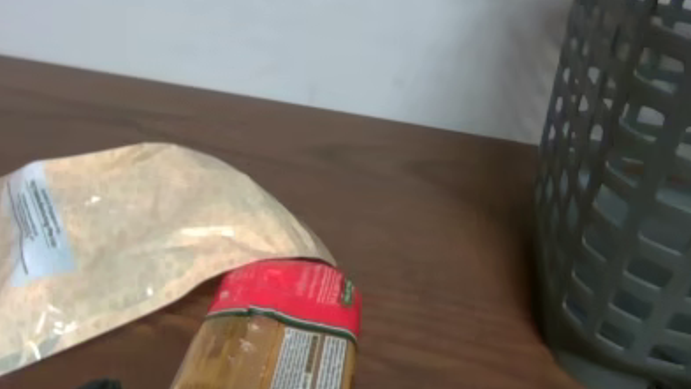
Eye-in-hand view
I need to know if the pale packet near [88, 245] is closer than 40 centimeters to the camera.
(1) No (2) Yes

(2)

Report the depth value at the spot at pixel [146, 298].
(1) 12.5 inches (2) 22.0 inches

(1)

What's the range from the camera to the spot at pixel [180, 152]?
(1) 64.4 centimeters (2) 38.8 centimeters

(2)

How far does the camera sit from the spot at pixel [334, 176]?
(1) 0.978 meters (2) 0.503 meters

(2)

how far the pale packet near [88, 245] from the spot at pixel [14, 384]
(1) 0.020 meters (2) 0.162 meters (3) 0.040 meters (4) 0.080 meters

(4)

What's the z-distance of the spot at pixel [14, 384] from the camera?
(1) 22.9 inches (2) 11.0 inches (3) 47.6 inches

(2)

